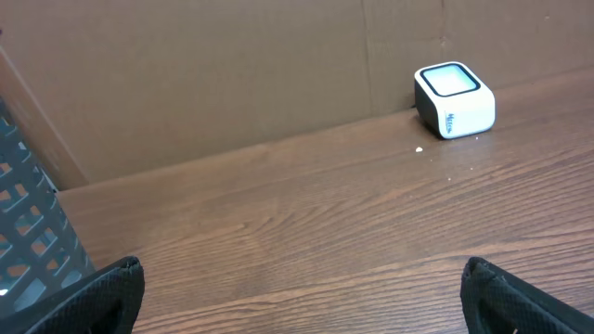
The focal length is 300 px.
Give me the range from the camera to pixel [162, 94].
600 mm
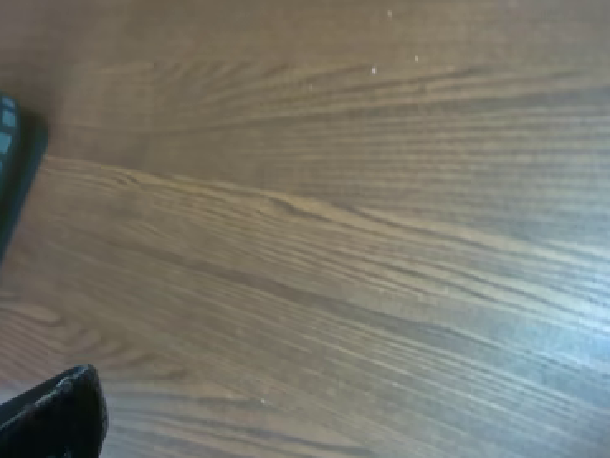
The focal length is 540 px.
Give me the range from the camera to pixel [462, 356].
349 mm
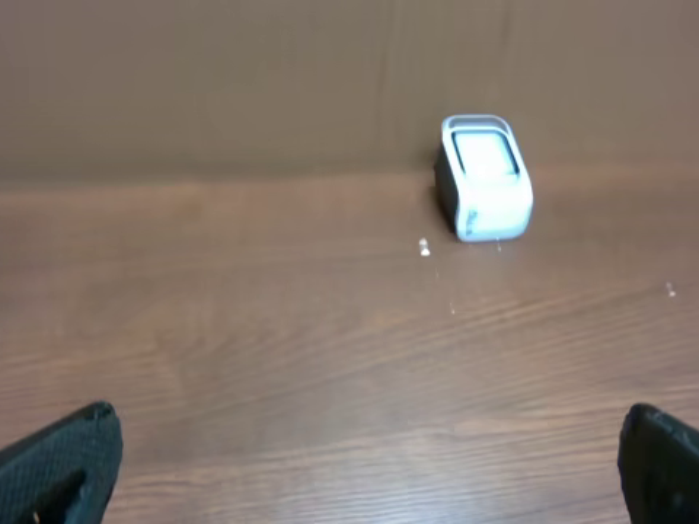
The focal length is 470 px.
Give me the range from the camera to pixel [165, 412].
374 mm
